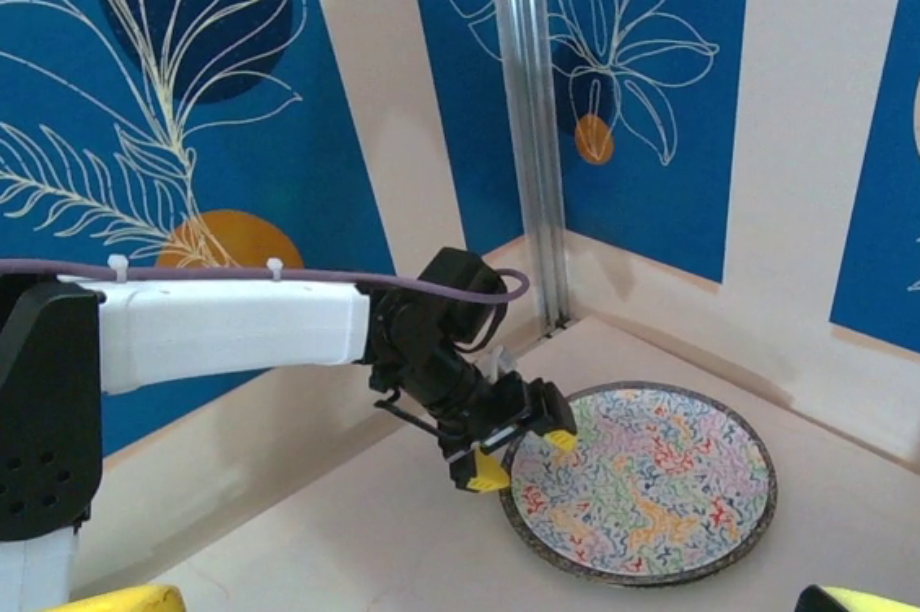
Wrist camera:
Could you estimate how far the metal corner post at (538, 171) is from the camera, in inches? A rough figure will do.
Looks like 33 inches.

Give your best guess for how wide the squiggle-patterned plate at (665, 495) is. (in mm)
Just about 257 millimeters.

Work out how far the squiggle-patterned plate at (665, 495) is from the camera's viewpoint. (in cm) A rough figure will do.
About 63 centimeters.

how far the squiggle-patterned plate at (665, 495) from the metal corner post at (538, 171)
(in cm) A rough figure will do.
Looks like 45 centimeters.

